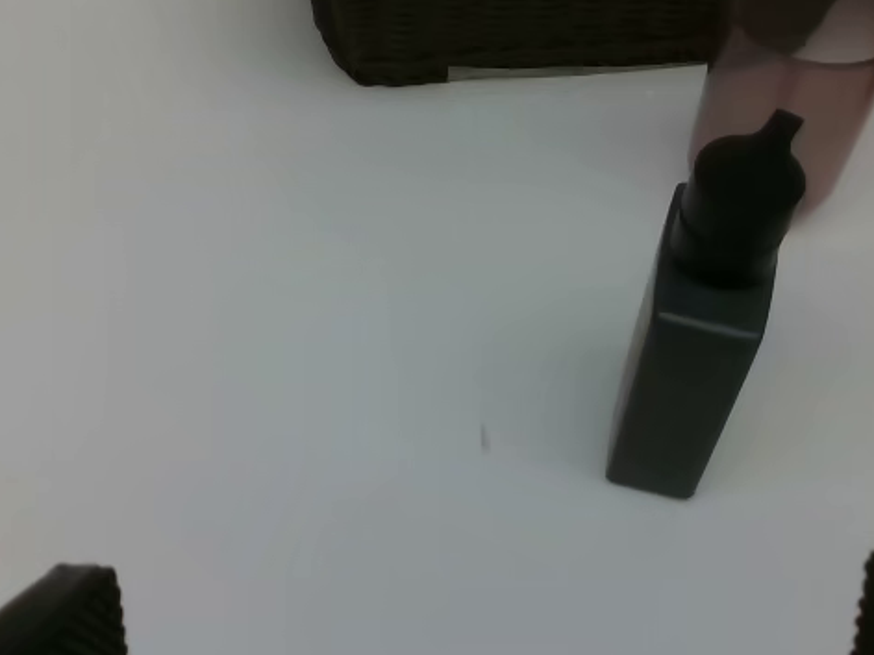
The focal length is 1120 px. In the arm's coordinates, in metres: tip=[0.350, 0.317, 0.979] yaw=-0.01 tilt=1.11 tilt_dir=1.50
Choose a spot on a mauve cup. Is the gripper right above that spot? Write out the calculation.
Mauve cup: at (813, 34)
Spot straight below the gripper: below the picture
Gap right in the picture: about 0.162 m
Gap up in the picture: about 0.333 m
Picture right, in the arm's axes = (cos(yaw), sin(yaw)) = (cos(-0.01), sin(-0.01)) = (1.000, -0.010)
Picture up, in the arm's axes = (-sin(yaw), cos(yaw)) = (0.010, 1.000)
Move = gap right * picture right + gap up * picture up = 0.162 * (1.000, -0.010) + 0.333 * (0.010, 1.000) = (0.165, 0.331) m
Goal = tip + move = (0.350, 0.317) + (0.165, 0.331) = (0.515, 0.648) m
Distance to move = sqrt(0.165^2 + 0.331^2) = 0.370 m
Lined up (within 0.02 m)? 0.370 >= 0.02, so no
